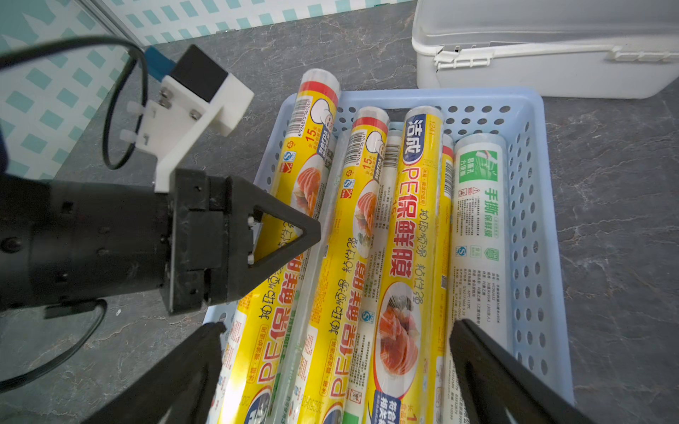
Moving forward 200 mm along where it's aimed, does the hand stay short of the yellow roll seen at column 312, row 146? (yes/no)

no

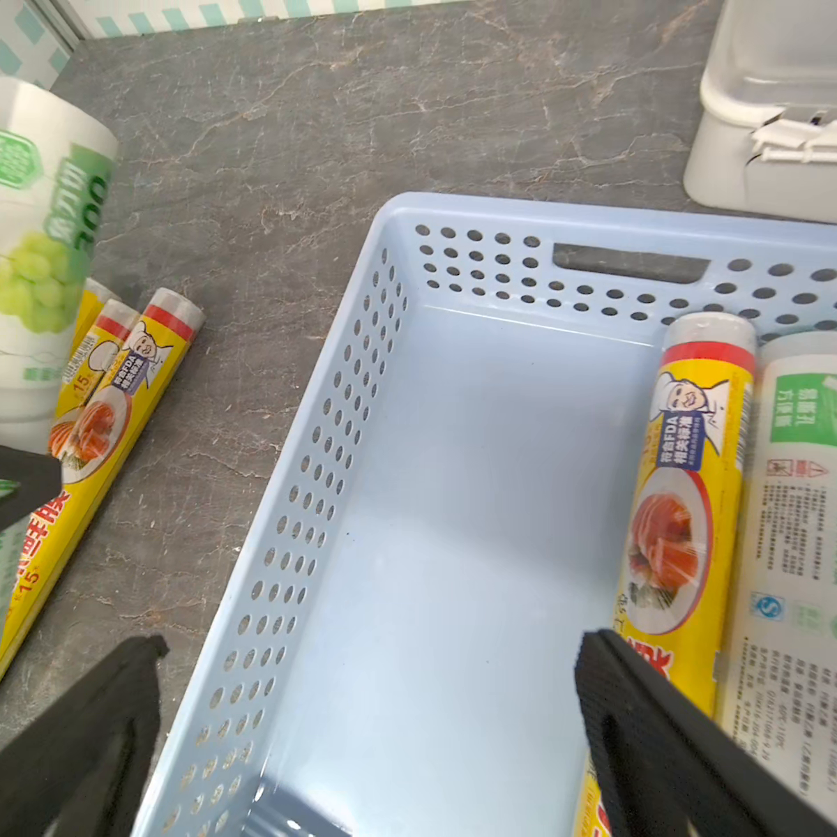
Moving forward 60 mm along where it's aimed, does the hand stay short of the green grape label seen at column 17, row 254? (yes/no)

yes

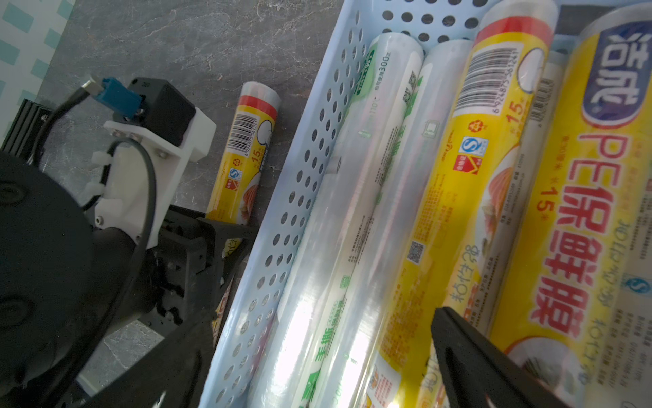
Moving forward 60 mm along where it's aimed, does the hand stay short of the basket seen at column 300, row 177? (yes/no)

yes

